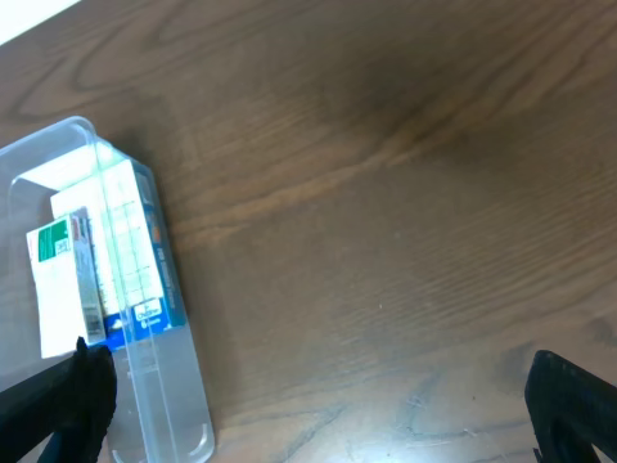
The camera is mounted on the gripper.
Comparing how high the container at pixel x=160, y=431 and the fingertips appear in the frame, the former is lower.
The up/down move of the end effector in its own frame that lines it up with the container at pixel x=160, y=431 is 0.213 meters down.
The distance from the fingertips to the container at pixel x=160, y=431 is 0.297 meters.
